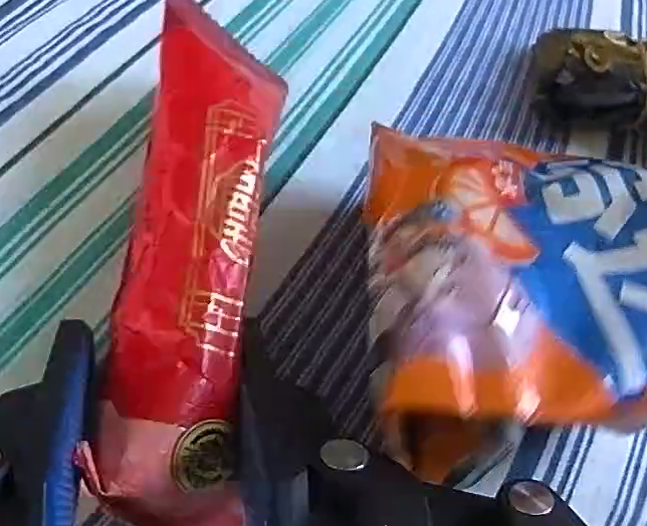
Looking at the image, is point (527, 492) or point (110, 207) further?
point (110, 207)

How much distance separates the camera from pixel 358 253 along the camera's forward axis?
0.482 ft

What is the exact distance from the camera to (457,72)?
0.622ft

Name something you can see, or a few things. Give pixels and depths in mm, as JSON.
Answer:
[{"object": "dark crumpled wrapper", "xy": [633, 90], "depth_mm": 172}, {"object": "long red snack wrapper", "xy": [211, 201], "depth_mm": 108}, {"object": "dented orange soda can", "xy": [563, 301], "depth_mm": 96}]

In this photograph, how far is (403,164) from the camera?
113mm

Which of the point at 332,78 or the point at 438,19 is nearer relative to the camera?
the point at 332,78

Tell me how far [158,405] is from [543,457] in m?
0.084

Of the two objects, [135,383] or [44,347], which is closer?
[135,383]

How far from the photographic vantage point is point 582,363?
0.306ft

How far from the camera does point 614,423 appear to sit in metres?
0.096

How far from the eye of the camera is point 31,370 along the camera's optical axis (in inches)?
4.56

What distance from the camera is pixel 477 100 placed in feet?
0.603

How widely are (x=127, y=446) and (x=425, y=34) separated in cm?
16.1

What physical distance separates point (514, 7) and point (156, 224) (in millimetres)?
176

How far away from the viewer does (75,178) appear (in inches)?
5.64

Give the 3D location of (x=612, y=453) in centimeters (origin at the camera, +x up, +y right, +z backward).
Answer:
(-4.5, 7.0, -13.1)

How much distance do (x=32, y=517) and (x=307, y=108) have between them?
0.426ft

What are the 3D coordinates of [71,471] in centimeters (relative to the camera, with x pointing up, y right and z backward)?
(-3.3, -3.7, -8.6)
